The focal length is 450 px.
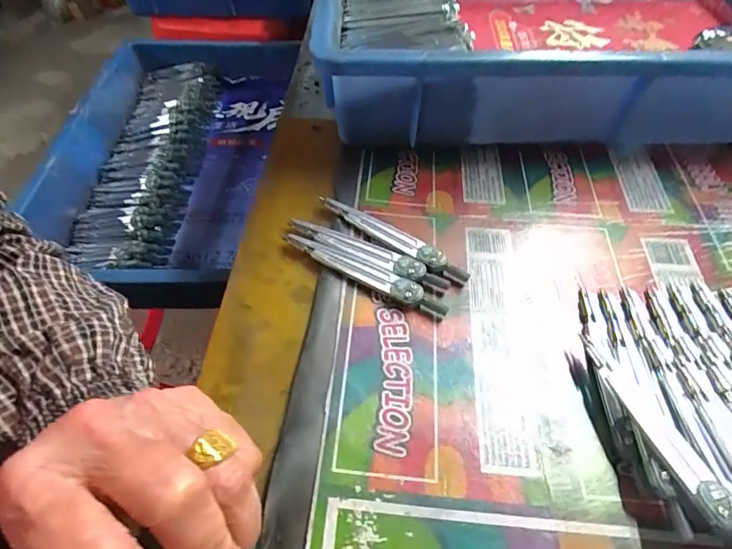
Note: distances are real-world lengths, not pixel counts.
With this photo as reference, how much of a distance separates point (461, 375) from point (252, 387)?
0.358ft

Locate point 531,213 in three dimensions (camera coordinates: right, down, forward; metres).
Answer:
(0.114, -0.042, 0.307)

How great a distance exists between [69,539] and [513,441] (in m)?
0.177

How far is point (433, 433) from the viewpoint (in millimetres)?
215

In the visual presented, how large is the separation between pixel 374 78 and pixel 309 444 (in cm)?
21.8

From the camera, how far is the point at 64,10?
1.931 meters

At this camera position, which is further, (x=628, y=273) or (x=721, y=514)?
(x=628, y=273)

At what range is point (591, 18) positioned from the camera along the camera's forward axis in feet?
1.570

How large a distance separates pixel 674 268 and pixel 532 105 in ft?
0.461

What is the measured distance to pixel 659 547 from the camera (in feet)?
0.617

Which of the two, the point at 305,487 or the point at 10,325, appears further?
the point at 10,325

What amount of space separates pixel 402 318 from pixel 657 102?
9.06 inches

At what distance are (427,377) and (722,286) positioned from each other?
19.1 cm

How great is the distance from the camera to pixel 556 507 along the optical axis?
198mm

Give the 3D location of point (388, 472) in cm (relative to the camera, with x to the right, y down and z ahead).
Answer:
(1.0, 9.1, 20.5)

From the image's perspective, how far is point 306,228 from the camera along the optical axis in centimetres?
28.7

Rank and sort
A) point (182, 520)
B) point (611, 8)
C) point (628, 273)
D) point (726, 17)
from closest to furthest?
point (182, 520) → point (628, 273) → point (726, 17) → point (611, 8)

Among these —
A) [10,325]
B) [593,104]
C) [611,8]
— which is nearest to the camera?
[10,325]

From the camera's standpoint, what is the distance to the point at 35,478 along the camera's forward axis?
135mm

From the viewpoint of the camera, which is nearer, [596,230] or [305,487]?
[305,487]

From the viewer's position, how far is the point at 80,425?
14.6 centimetres

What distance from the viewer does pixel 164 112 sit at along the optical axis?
23.34 inches

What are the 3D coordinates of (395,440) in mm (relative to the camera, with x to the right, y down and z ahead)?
(14, 79, 213)
